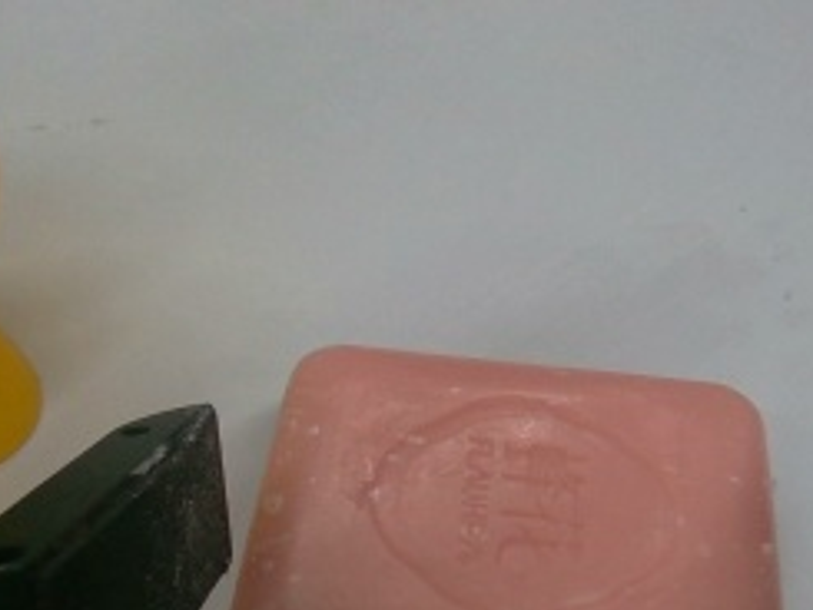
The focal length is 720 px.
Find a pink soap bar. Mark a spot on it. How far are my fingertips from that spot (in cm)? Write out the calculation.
Where the fingertips would meet: pixel (536, 446), depth ≈ 11.4 cm
Pink soap bar: pixel (512, 561), depth ≈ 9.8 cm
Forward = object depth - fingertip depth = 9.8 - 11.4 = -1.6 cm
Right of the fingertips ≈ -0.4 cm
Down from the fingertips ≈ 1.5 cm
Straight-line distance = sqrt(forward^2 + right^2 + down^2) = sqrt((-1.6)^2 + (-0.4)^2 + 1.5^2) = 2.2 cm
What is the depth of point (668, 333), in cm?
15.2
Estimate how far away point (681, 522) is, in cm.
10.2
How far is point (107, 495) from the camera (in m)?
0.069
